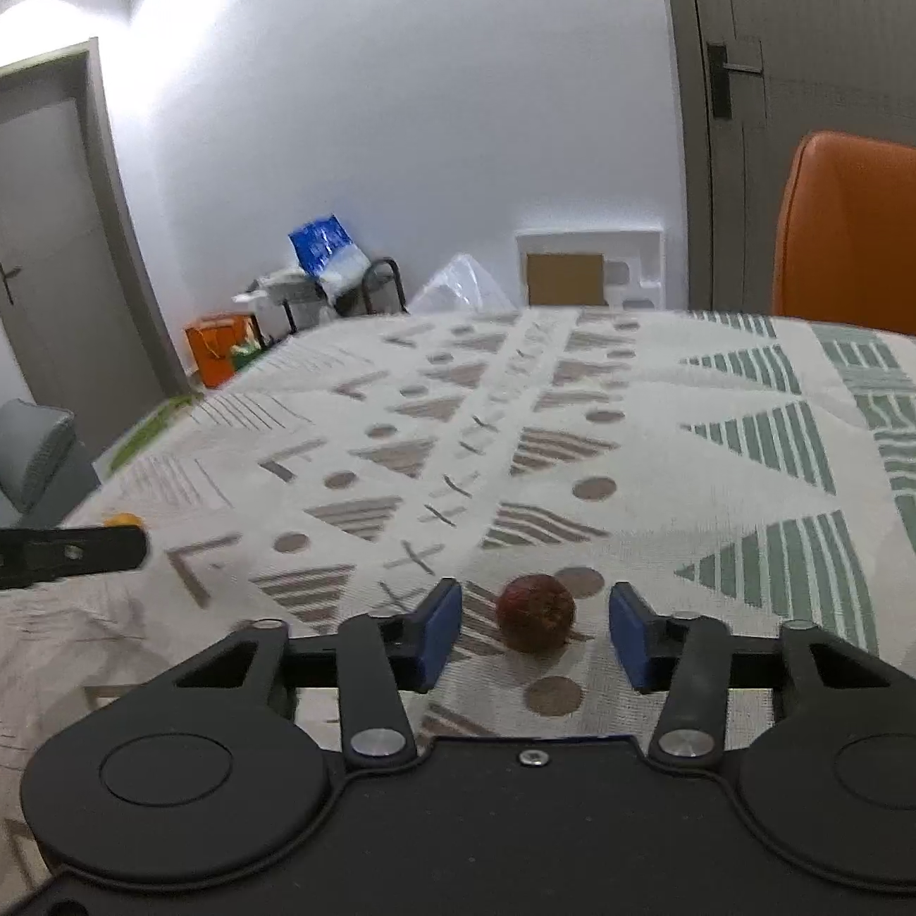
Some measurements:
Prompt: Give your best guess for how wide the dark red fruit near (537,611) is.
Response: approximately 2.6 centimeters

